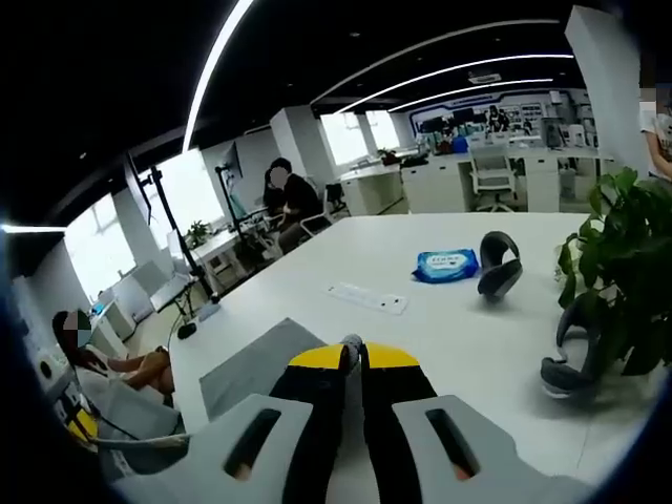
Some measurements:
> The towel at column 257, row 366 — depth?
445 millimeters.
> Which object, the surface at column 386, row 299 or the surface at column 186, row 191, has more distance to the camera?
The surface at column 186, row 191.
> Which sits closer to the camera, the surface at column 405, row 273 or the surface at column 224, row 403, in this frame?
The surface at column 224, row 403.
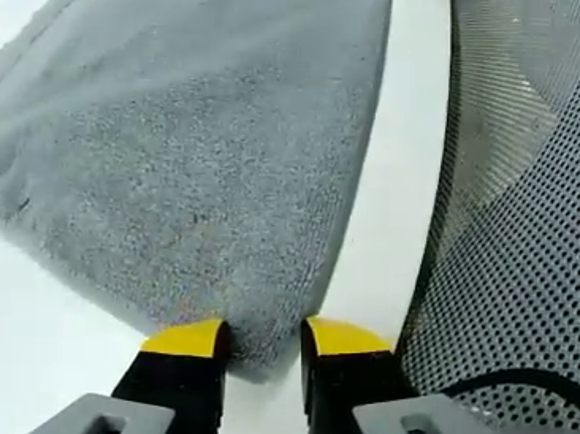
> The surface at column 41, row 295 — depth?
133 millimeters.
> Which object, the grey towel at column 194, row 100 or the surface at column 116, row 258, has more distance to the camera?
The grey towel at column 194, row 100.
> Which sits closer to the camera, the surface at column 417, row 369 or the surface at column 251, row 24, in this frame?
The surface at column 417, row 369.
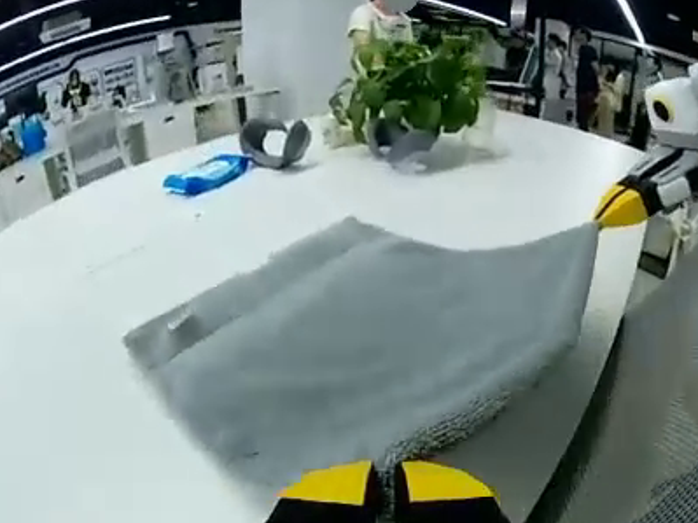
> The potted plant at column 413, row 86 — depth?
737 millimeters.
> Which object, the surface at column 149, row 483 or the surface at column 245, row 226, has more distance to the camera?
The surface at column 245, row 226.
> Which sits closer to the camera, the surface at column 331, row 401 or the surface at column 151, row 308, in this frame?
The surface at column 331, row 401.
